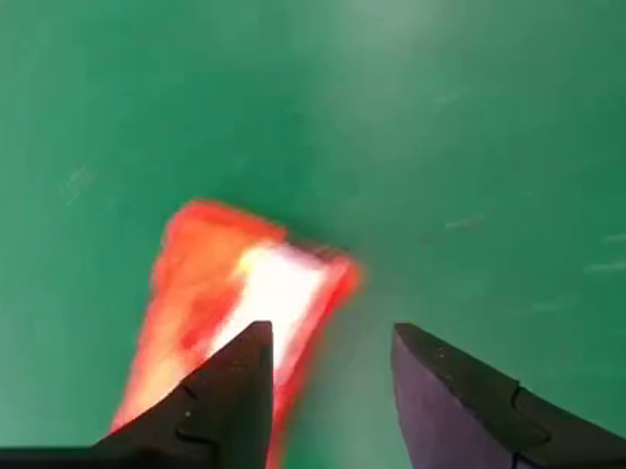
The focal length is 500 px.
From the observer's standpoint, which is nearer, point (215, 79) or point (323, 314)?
point (215, 79)

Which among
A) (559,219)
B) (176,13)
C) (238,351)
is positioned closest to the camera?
(238,351)

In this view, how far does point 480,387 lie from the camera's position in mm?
75

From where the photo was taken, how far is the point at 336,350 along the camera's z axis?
0.538ft

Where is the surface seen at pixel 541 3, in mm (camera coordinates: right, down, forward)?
(59, -60, 135)

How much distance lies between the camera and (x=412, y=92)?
140mm

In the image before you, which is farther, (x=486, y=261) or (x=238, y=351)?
(x=486, y=261)

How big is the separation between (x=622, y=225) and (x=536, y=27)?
0.06 meters

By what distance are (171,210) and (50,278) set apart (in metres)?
0.05

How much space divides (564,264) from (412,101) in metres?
0.07

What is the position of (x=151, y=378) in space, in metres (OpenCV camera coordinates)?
(-0.049, 0.043, 0.147)

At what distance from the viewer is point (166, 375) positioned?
0.471 feet

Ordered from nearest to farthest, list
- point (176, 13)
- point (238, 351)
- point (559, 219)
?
point (238, 351) → point (176, 13) → point (559, 219)

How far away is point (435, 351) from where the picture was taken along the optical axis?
0.09 meters

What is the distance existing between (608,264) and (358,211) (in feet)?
0.26

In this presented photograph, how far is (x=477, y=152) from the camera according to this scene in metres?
0.15

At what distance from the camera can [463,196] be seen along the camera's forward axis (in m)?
0.15

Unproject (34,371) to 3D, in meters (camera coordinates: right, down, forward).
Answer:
(-0.094, 0.046, 0.162)

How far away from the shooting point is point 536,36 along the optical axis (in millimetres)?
137

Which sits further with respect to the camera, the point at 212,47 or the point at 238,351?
the point at 212,47

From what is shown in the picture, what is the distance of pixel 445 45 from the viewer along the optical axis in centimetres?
13.7

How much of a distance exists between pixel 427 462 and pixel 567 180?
100 millimetres

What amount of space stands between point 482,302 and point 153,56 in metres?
0.12
